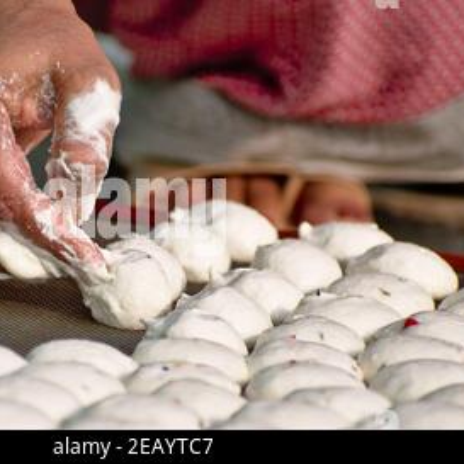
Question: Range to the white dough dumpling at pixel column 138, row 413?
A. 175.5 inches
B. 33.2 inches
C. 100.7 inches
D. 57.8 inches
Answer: B. 33.2 inches

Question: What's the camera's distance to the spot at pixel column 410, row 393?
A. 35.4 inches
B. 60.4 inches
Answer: A. 35.4 inches

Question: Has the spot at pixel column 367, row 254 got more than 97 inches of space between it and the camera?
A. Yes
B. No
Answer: B. No

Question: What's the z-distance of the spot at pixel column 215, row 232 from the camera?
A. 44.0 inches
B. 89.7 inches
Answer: A. 44.0 inches

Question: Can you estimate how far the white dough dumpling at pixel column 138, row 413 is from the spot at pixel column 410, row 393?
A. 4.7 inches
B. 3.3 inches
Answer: A. 4.7 inches

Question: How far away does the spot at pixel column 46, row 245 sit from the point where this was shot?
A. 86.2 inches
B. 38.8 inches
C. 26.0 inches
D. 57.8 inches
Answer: B. 38.8 inches

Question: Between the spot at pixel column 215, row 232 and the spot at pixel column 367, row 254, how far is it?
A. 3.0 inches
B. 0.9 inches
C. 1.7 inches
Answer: A. 3.0 inches

